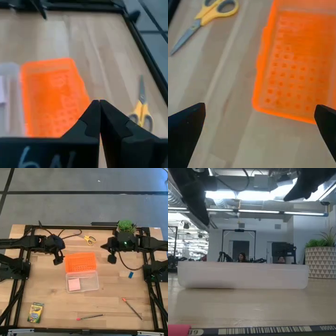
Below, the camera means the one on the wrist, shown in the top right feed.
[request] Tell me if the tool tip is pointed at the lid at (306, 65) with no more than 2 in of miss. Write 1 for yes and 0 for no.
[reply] 0
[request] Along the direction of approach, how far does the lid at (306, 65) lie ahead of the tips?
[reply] About 16.9 cm
